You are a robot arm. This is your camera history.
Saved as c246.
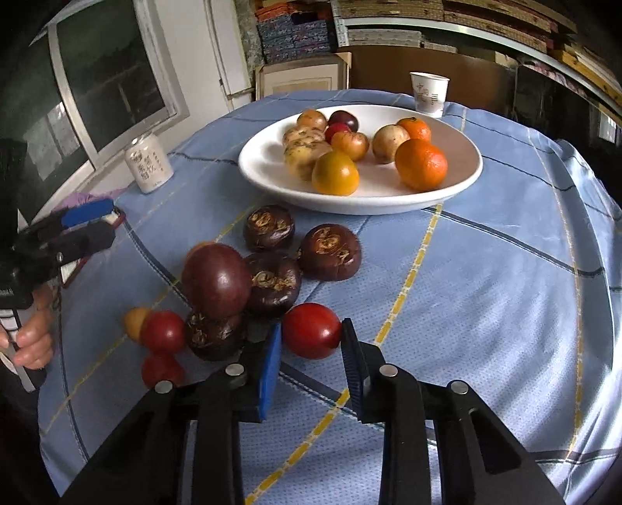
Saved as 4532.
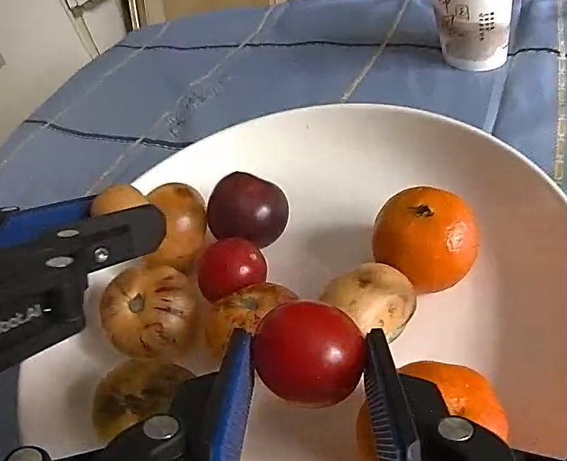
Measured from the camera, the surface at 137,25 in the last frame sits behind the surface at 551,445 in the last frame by 125.7 centimetres.
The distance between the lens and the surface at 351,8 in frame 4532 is 43.5 centimetres.
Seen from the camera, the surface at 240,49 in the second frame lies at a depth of 44.1 centimetres.
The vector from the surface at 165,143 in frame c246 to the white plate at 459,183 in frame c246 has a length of 142.2 centimetres.
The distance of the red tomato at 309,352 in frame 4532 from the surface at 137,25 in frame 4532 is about 153.3 centimetres.
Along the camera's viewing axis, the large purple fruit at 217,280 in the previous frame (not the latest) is 10.8 centimetres out.
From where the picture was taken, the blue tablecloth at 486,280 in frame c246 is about 13.5 centimetres away.
